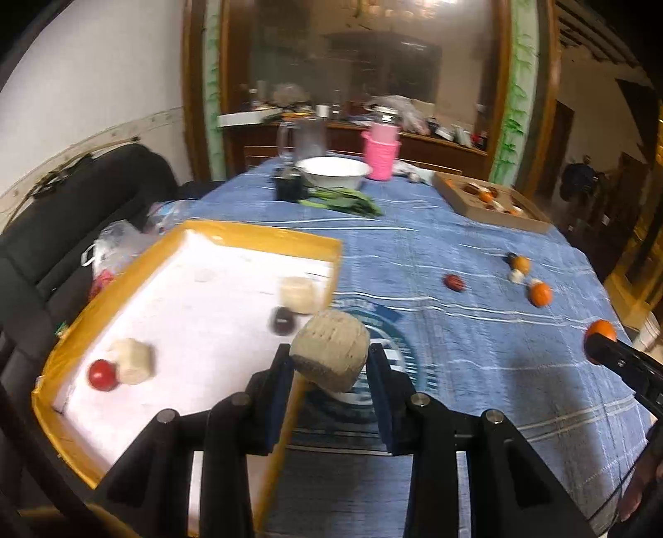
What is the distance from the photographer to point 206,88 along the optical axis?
956mm

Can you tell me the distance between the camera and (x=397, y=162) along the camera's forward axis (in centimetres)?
65.4

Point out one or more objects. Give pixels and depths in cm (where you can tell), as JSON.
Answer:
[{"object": "red fruit", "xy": [102, 375]}, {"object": "glass jug", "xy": [305, 137]}, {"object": "dark sofa", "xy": [83, 207]}, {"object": "yellow tray", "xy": [265, 234], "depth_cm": 31.3}, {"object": "dark fruit", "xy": [283, 321], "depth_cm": 22.6}]

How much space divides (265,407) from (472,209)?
0.521 m

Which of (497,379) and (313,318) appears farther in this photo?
(497,379)

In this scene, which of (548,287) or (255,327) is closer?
(255,327)

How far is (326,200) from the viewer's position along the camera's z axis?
0.442 meters

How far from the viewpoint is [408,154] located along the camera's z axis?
887mm

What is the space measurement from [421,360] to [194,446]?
8.22 inches

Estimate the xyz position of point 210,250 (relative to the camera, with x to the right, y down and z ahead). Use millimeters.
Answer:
(-167, -48, 329)

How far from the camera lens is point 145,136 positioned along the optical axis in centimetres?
93.5

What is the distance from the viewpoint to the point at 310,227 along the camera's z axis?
387mm

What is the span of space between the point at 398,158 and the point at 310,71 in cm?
62.3

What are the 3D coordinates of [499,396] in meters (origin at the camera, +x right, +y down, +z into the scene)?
(0.164, 0.107, 0.189)

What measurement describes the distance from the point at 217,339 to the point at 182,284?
104mm

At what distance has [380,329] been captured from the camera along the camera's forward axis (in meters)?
0.250

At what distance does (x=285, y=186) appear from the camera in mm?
432

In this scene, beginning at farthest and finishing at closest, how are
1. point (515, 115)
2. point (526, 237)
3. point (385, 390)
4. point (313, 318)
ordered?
point (515, 115)
point (526, 237)
point (313, 318)
point (385, 390)
